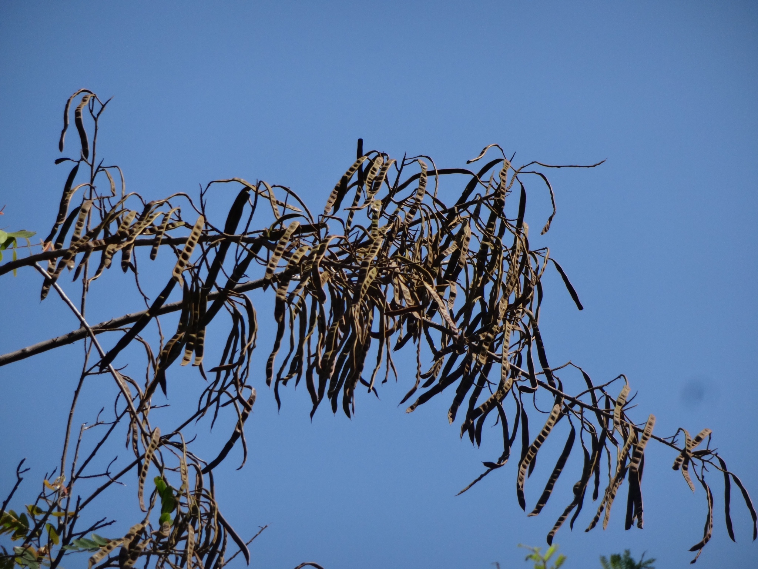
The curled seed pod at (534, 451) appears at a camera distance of 1.86 m.
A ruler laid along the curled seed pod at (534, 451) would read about 0.19 m.
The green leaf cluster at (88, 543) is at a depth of 1.96 m.
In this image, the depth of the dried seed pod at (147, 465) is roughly 1.69 m.
